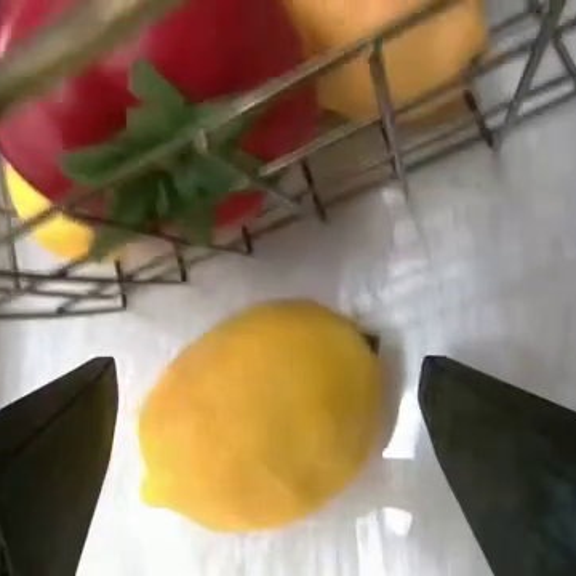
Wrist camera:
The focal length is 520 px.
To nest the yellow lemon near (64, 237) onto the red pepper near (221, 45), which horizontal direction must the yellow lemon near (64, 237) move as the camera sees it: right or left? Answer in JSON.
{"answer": "right"}
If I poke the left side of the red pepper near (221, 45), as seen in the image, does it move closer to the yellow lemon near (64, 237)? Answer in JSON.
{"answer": "no"}
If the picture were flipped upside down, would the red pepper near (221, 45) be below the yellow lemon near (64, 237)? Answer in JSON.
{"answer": "yes"}
